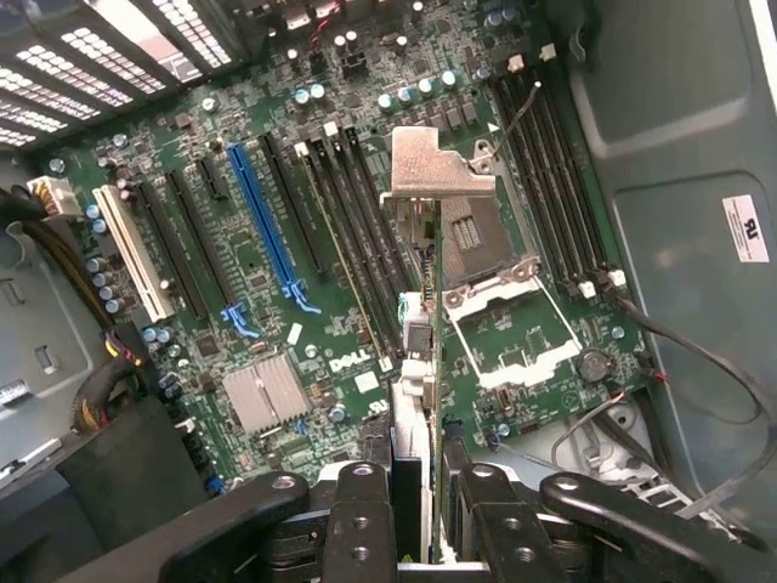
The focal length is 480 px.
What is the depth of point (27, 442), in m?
0.216
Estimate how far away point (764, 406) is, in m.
0.226
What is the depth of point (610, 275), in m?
0.299
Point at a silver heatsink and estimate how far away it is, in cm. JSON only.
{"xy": [265, 391], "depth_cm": 30.4}
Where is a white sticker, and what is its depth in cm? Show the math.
Pixel: (744, 227)
Edge pixels: (736, 195), (754, 262)
Apparent size = sqrt((754 - 736)^2 + (262 - 195)^2) = 69 px
Real size: about 3.1 cm
Distance from the camera = focal length * real size / apparent size = 480 * 3.1 / 69 = 21.6 cm
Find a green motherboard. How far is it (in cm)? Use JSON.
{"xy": [262, 260], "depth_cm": 30.3}
